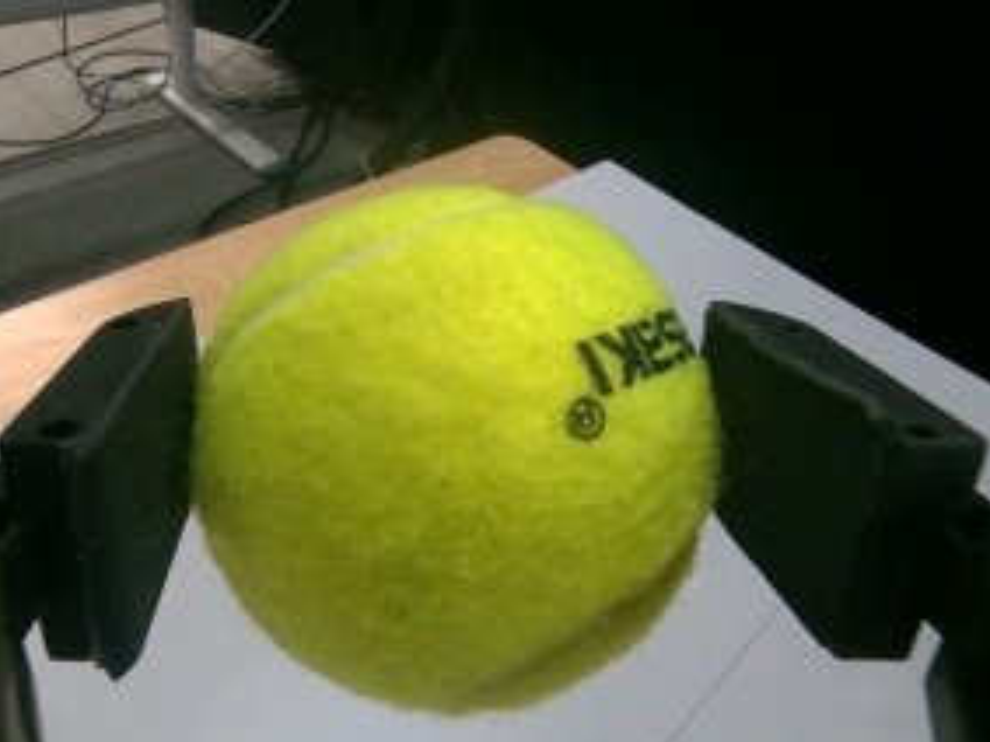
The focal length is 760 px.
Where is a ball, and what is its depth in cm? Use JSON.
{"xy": [453, 449], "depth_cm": 8.3}
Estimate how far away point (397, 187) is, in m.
0.585
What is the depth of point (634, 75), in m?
1.342
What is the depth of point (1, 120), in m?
1.756
